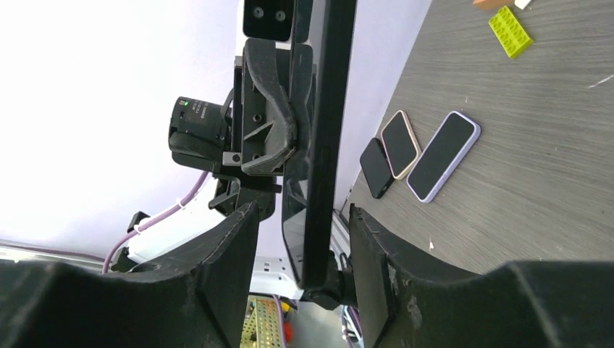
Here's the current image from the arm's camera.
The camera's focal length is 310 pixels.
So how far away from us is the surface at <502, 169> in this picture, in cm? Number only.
41.6

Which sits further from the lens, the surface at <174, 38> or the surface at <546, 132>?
surface at <174, 38>

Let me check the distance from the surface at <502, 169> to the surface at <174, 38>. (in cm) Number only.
66.6

